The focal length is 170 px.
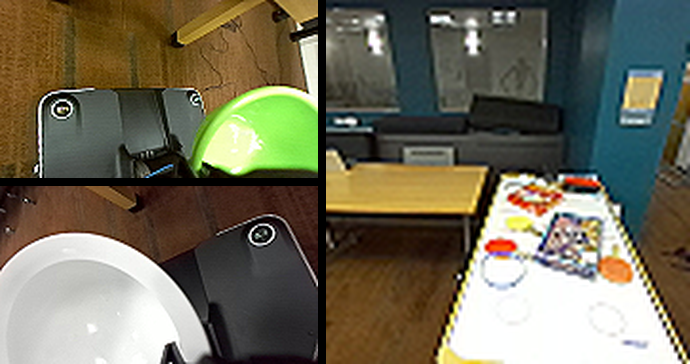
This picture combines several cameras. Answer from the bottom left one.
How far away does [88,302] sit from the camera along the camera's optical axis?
18.1cm

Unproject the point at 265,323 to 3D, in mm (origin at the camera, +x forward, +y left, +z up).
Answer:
(383, -241, -109)

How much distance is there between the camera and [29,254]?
0.158 metres

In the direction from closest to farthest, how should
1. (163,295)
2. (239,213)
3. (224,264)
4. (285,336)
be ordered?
(163,295) < (285,336) < (224,264) < (239,213)

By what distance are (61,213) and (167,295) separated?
1.648 metres

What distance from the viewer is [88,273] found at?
17.2 cm

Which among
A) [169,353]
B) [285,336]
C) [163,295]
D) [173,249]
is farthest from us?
[173,249]

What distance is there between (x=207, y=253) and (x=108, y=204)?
902 mm

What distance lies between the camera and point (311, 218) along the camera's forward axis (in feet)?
1.838

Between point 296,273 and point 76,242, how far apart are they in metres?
0.422

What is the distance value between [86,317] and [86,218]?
4.132 feet

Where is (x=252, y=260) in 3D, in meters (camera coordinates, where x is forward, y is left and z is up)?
(0.408, -0.225, 0.034)

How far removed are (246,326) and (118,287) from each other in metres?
0.349

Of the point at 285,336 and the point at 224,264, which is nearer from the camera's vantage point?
the point at 285,336

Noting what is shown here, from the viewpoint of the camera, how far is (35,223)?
174.3 cm

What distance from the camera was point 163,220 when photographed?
0.886 metres

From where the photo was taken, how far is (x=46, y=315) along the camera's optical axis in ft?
0.565

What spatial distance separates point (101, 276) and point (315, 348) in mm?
421

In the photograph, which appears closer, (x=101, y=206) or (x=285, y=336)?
(x=285, y=336)

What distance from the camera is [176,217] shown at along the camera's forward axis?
84.3 cm

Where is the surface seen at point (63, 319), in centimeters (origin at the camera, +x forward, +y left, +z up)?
(17.6, 9.8, -4.6)

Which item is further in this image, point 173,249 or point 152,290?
point 173,249

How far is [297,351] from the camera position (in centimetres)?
34.7
